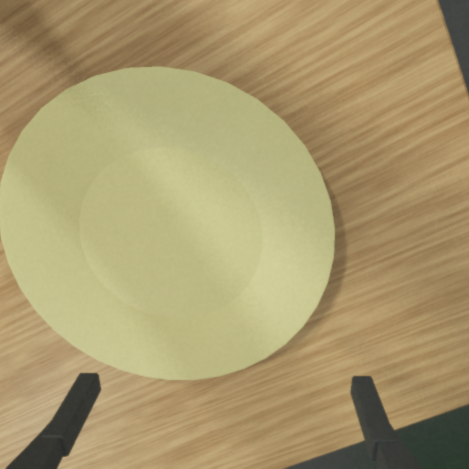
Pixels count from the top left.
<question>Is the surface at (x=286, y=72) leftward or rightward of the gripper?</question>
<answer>Right</answer>
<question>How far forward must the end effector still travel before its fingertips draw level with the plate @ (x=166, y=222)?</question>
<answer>15.3 cm</answer>
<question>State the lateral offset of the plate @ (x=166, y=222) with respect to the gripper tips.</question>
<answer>Left by 5.4 cm</answer>
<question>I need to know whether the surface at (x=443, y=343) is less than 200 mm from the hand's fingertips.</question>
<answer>No</answer>
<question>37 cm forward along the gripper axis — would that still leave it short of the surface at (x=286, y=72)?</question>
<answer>No</answer>
